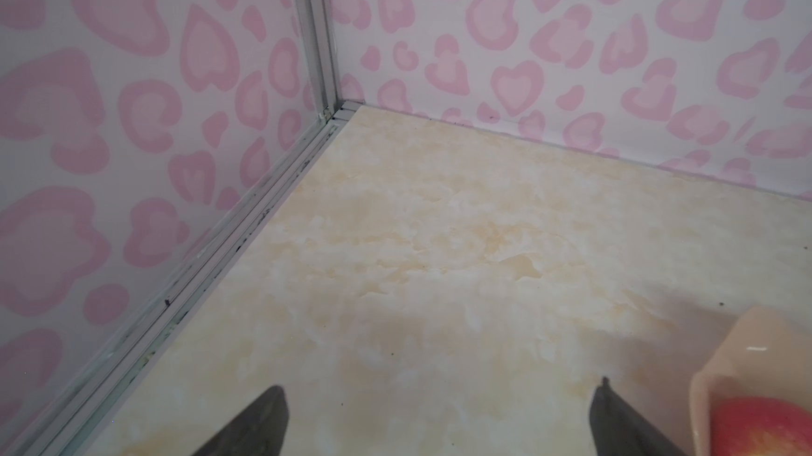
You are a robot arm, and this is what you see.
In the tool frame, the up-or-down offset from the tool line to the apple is 9.0 centimeters down.
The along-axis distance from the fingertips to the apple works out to 3.4 centimeters.
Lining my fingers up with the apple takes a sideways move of 18.3 centimeters right.
